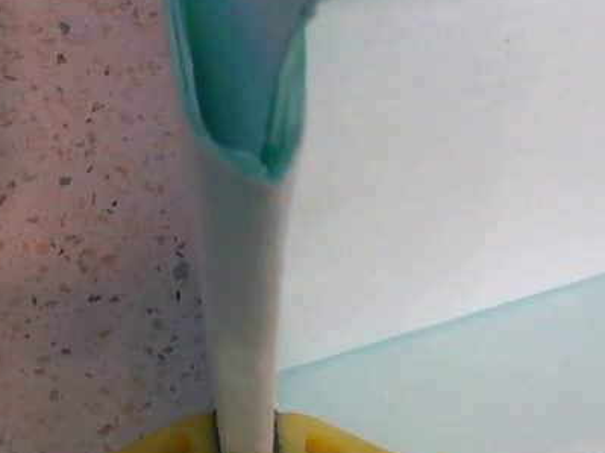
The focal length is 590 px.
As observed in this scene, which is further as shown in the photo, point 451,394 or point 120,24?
point 120,24

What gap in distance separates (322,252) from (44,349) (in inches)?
2.82

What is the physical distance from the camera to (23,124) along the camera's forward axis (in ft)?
0.500

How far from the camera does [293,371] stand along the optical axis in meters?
0.123

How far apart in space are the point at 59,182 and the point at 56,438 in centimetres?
6.4

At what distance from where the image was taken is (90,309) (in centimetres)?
13.7

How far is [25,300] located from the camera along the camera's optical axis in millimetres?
133

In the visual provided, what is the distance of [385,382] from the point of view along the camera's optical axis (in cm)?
12.2

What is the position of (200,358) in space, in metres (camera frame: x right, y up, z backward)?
(-0.024, -0.032, -0.139)

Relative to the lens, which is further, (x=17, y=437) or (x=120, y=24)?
(x=120, y=24)

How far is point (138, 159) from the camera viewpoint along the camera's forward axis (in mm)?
158

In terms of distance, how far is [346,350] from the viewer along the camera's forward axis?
0.125 m

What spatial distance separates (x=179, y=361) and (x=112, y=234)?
0.037 m

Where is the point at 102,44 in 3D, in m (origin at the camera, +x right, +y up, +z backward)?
(-0.059, 0.054, -0.171)

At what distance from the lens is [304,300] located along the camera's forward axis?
0.111 meters

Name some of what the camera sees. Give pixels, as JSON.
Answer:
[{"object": "box", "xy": [485, 143]}]

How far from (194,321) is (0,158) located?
0.067 meters

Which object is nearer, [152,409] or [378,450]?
[378,450]
